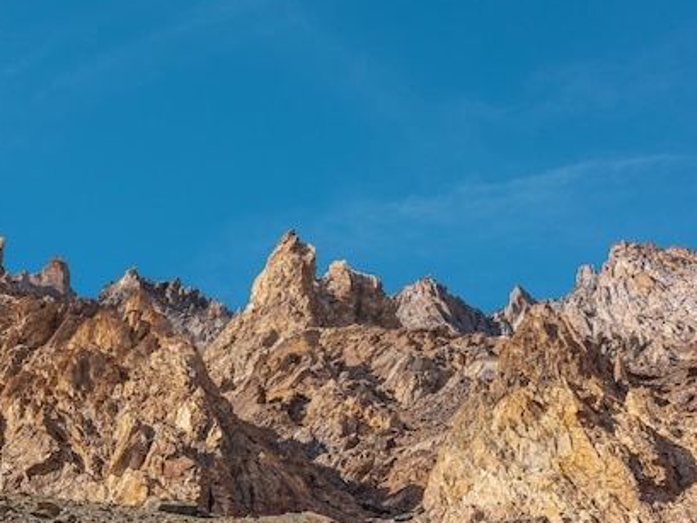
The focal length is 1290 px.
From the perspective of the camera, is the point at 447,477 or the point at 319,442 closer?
the point at 447,477

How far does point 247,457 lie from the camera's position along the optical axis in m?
52.2

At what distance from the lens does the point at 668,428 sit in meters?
46.2

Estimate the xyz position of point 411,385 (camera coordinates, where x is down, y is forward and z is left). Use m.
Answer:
(7.47, 77.90, -3.77)

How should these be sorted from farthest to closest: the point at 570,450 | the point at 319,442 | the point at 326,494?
the point at 319,442, the point at 326,494, the point at 570,450

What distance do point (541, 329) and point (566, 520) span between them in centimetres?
2466

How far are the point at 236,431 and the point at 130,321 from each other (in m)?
16.3

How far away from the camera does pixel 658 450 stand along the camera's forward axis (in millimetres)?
44083

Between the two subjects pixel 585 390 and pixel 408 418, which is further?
pixel 408 418

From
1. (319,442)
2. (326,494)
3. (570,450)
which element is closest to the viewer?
(570,450)

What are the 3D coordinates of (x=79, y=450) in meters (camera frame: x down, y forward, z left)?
(7.92, 53.52, 11.25)

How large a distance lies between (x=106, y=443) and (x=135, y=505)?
40.2ft

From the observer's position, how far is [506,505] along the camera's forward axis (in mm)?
44918

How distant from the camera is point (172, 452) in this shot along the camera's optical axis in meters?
49.7

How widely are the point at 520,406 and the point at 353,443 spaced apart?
60.2 feet

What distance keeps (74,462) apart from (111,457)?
104 inches

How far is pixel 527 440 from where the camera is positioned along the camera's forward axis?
155 feet

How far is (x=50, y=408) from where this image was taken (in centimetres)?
5672

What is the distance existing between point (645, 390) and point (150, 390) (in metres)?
21.3

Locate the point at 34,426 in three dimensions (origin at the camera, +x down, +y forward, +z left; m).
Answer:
(7.14, 55.11, 13.52)

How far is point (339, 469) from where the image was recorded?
61.5 meters

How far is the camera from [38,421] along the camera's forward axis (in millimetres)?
55488

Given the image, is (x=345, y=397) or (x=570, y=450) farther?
(x=345, y=397)
